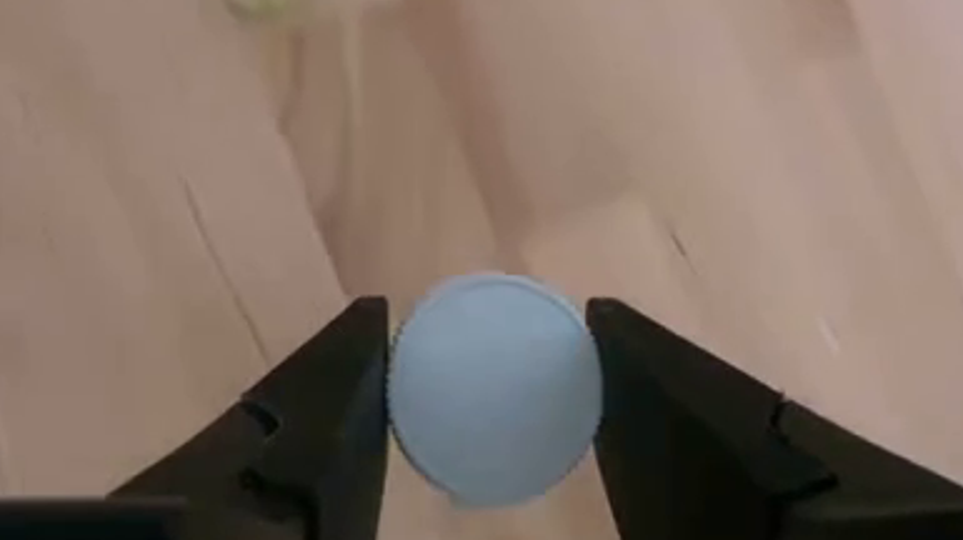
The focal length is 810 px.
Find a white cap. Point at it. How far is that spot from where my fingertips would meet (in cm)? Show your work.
Where the fingertips would meet: pixel (497, 326), depth ≈ 10.9 cm
White cap: pixel (494, 386), depth ≈ 9.6 cm
Ahead = object depth − fingertip depth = 9.6 − 10.9 = -1.3 cm
Right of the fingertips ≈ -0.2 cm
Down from the fingertips ≈ 0.5 cm
Total distance = √(ahead² + right² + down²) = √((-1.3)² + (-0.2)² + 0.5²) = 1.4 cm
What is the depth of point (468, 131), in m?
0.239
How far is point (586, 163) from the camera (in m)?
0.244
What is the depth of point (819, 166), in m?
0.258
